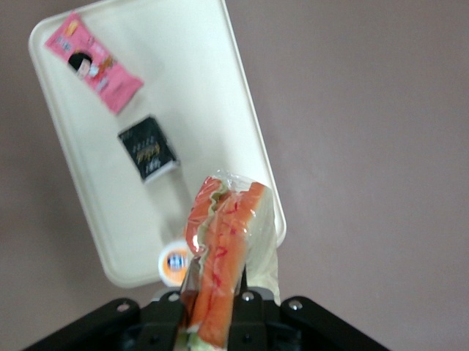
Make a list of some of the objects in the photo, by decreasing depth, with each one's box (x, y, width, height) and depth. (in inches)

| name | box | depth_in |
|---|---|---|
| white plastic tray | [29, 0, 257, 287] | 14.8 |
| black small box | [119, 116, 61, 65] | 14.3 |
| pink snack packet | [45, 12, 98, 102] | 13.5 |
| white orange round container | [158, 240, 32, 47] | 12.6 |

